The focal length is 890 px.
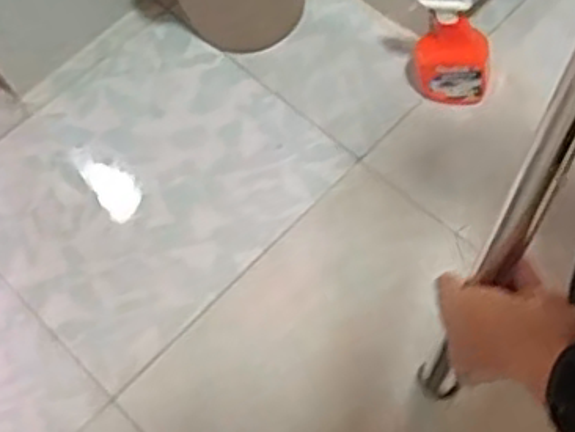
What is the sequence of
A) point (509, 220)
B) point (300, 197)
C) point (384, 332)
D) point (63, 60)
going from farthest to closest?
point (63, 60) → point (300, 197) → point (384, 332) → point (509, 220)

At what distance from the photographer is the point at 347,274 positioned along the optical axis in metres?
1.342

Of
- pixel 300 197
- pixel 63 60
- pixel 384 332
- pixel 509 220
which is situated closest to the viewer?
pixel 509 220

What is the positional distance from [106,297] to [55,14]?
0.481 m

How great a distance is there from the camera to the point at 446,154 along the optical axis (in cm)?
139.7

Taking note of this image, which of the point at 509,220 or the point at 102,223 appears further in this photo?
the point at 102,223

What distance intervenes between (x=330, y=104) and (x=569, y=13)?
1.494 ft

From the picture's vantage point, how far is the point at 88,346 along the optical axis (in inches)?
53.99

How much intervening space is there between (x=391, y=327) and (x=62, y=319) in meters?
0.483

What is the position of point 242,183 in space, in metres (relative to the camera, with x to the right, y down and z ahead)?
(-0.068, -0.054, 1.445)

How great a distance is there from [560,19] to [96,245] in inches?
33.50

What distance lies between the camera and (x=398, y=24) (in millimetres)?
1516

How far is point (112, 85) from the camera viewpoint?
1554mm

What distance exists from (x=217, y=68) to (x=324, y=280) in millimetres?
428

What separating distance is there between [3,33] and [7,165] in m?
0.211

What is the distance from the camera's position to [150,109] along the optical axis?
152.9 cm

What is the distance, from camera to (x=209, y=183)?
144.8 centimetres

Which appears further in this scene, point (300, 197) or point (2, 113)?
point (2, 113)

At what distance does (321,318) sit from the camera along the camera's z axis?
131.5cm

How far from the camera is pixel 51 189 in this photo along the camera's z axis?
1.493m

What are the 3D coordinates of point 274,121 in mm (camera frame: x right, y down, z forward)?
(-21, -157, 1489)

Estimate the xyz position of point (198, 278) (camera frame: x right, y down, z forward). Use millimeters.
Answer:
(-125, 88, 1374)

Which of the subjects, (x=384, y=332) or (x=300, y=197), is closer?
(x=384, y=332)
